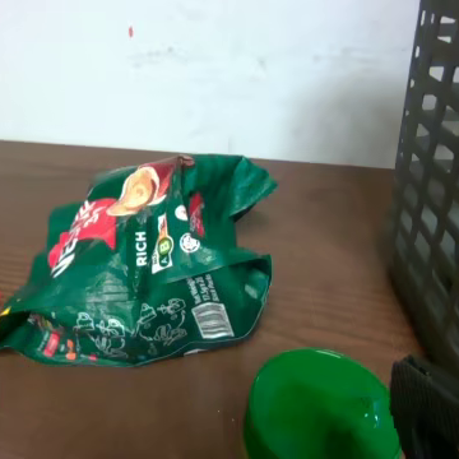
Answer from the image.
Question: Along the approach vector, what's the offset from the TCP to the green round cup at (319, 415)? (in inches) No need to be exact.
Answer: ~2 inches

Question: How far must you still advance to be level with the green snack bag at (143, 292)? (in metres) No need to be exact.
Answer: ~0.16 metres

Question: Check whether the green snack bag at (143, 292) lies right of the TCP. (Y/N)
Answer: N

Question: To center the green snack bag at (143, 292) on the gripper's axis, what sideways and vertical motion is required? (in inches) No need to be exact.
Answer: Left by 1 inch and down by 3 inches

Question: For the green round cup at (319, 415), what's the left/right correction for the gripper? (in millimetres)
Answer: Right by 57 millimetres

